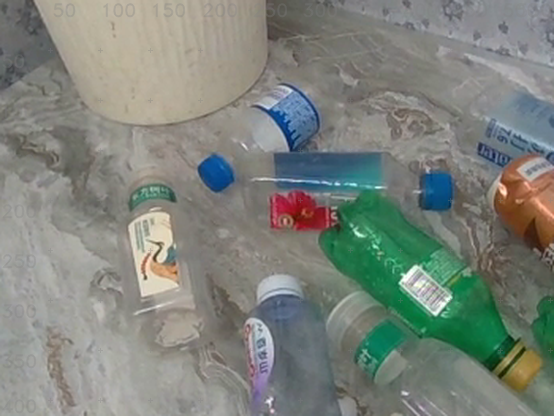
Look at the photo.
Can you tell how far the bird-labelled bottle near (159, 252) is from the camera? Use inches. 17.1 inches
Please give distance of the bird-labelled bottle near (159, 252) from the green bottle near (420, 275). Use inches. 7.0 inches
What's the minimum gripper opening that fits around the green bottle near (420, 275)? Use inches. 2.2 inches
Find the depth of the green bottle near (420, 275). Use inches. 15.7 inches
